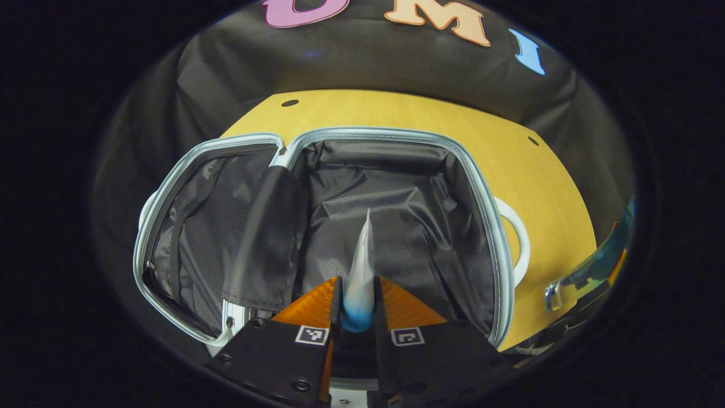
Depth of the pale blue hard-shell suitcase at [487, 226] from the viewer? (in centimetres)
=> about 15.4 cm
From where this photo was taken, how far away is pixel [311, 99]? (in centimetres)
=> about 45.2 cm
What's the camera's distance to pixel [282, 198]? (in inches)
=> about 7.0 in
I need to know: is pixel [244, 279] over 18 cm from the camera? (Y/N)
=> N
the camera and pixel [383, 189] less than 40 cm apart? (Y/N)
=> Y
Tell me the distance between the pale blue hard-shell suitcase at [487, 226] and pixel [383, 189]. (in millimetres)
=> about 144 mm
